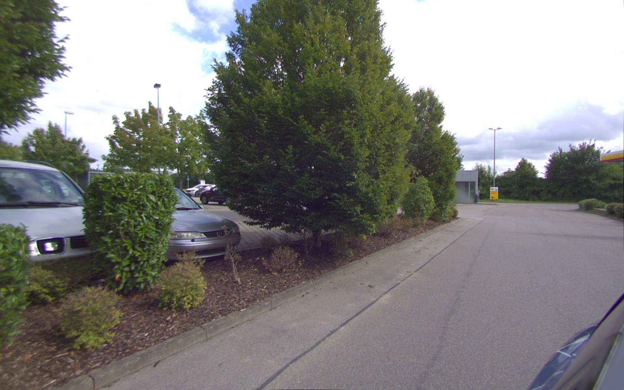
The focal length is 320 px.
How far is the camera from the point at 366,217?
549 centimetres

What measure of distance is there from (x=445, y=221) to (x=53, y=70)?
46.4ft

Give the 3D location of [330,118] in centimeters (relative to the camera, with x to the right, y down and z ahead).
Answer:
(36, -111, 512)

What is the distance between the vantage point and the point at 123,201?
3.65 m

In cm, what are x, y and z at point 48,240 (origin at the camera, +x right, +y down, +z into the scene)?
(-302, 55, 375)

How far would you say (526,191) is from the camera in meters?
56.1

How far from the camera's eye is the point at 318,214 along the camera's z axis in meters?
5.97

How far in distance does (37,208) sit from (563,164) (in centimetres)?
6926

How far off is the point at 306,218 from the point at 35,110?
383 centimetres

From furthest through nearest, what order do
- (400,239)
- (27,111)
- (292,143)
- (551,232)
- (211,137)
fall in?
(551,232) > (400,239) > (211,137) > (292,143) > (27,111)

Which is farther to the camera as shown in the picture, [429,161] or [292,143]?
[429,161]

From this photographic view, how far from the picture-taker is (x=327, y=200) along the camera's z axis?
5.99 meters

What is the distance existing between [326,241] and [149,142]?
16844 mm

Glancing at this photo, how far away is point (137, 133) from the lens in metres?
24.2

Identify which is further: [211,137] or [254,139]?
[211,137]

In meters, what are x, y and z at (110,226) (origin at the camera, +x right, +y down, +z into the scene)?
(-2.23, 0.38, 3.63)

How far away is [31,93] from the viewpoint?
8.31 feet

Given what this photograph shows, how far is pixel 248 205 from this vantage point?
5869 mm

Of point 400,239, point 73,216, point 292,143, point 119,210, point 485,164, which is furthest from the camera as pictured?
point 485,164

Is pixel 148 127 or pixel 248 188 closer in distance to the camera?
pixel 248 188

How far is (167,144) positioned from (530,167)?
5956 cm

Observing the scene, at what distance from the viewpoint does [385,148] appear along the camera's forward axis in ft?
19.4

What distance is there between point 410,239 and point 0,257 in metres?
8.48
